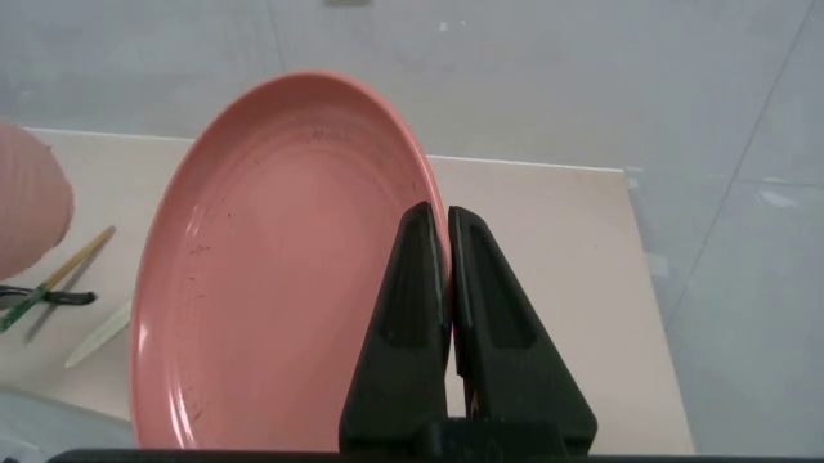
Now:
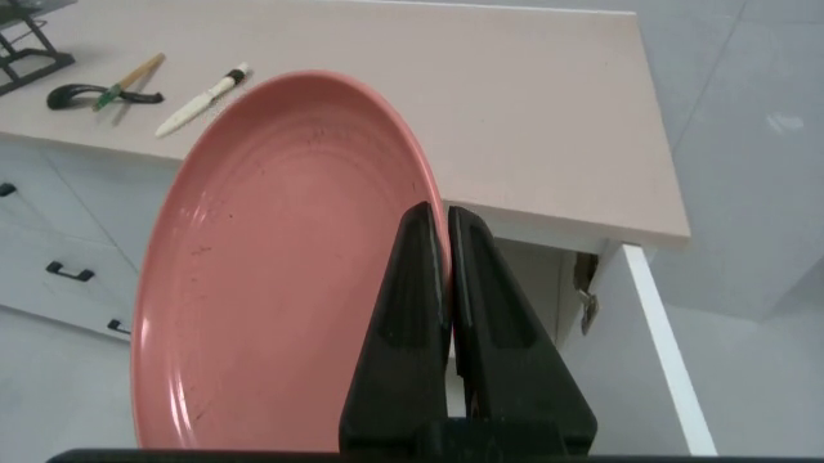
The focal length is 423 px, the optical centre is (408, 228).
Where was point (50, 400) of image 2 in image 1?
out of view
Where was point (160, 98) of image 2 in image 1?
[91, 298]
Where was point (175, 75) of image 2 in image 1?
[120, 256]
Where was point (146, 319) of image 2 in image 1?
moved
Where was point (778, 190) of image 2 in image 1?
[803, 344]
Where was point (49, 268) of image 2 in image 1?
out of view
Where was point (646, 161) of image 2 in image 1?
[655, 405]
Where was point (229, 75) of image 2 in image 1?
hidden
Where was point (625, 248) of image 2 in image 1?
out of view
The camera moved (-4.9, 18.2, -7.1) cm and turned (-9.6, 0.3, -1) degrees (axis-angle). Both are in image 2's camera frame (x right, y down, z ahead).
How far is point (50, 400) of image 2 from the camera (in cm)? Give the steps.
In image 1: out of view, so can't triangulate
Depth ≈ 112.0 cm
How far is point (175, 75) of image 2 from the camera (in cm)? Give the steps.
In image 1: (120, 256)
Lens distortion: small
Corrected for the turn = (120, 256) rotated by (9.6, -0.3, 1) degrees = (116, 180)
Shift in y = 180 - 75 = 105 px
Pixels from centre = 180 - 228 = -48 px
Depth = (focal length · move down - pixels from centre · move ahead) / shift = (423 · 18.2 - (-48) · (-7.1)) / 105 = (7698.6 - 340.8) / 105 = 7357.8 / 105 = 70.1 cm
